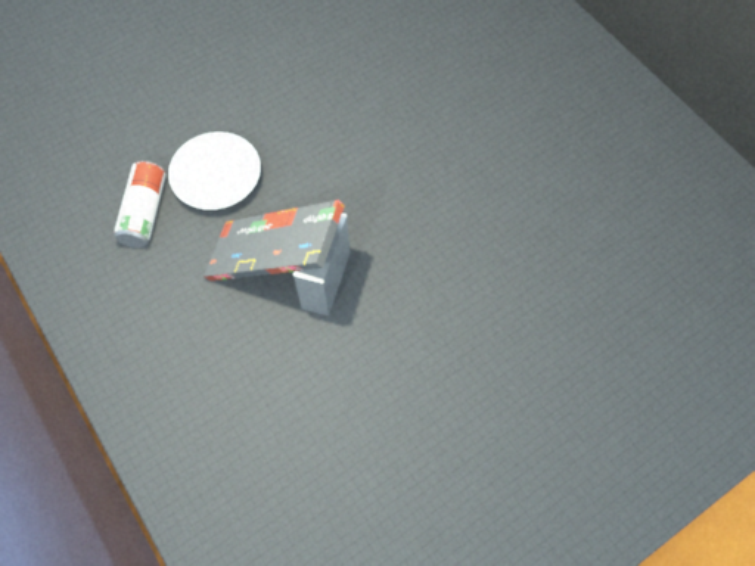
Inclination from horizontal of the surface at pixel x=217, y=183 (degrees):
0 deg
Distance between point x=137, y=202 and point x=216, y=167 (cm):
15.0 cm
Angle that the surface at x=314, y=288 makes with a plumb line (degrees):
1 deg
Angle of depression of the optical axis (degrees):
65 deg
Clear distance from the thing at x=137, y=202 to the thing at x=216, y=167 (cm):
0.9 cm
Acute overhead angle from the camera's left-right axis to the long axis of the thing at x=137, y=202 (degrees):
85 deg
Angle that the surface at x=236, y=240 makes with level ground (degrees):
38 deg
